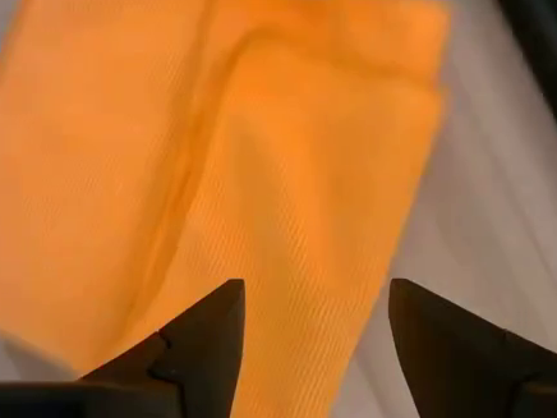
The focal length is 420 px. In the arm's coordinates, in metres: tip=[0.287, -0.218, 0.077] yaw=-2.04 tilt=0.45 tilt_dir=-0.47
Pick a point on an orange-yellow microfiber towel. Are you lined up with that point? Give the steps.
Orange-yellow microfiber towel: pixel (187, 150)
Where the gripper would land: (311, 283)
Gap right in the picture ≈ -0.052 m
Gap up in the picture ≈ 0.056 m
Picture right, in the arm's axes = (cos(yaw), sin(yaw)) = (cos(-2.04), sin(-2.04)) = (-0.452, -0.892)
Picture up, in the arm's axes = (-sin(yaw), cos(yaw)) = (0.892, -0.452)
Move = gap right × picture right + gap up × picture up = -0.052 × (-0.452, -0.892) + 0.056 × (0.892, -0.452) = (0.073, 0.021) m
Goal = tip + move = (0.287, -0.218) + (0.073, 0.021) = (0.360, -0.197) m
Length of the move = √(0.073² + 0.021²) = 0.076 m
Lined up (within 0.02 m)? 0.076 ≥ 0.02, so no
